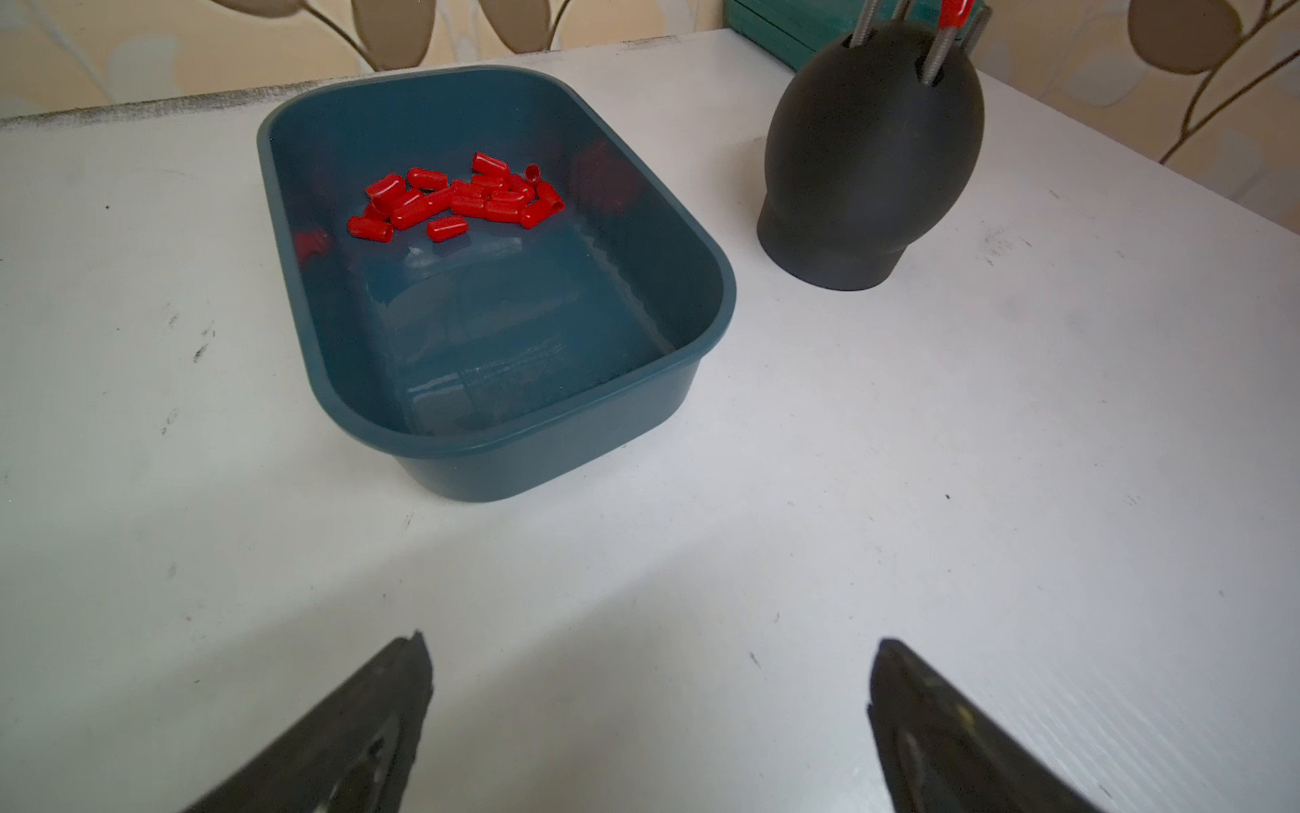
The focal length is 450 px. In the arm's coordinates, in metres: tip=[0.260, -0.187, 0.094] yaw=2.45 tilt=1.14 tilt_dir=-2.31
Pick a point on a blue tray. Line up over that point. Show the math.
Blue tray: pixel (498, 351)
Spot straight below the gripper: (623, 713)
Offset right in the picture ≈ -0.072 m
Offset up in the picture ≈ 0.152 m
Picture right, in the arm's axes = (cos(yaw), sin(yaw)) = (cos(2.45), sin(2.45)) = (-0.770, 0.638)
Picture up, in the arm's axes = (-sin(yaw), cos(yaw)) = (-0.638, -0.770)
Move = offset right × picture right + offset up × picture up = -0.072 × (-0.770, 0.638) + 0.152 × (-0.638, -0.770) = (-0.042, -0.163) m
New position = tip + move = (0.260, -0.187) + (-0.042, -0.163) = (0.218, -0.350) m
Length of the move = √((-0.042)² + (-0.163)²) = 0.168 m
Lined up before the move (within 0.02 m)? 0.168 ≥ 0.02, so no
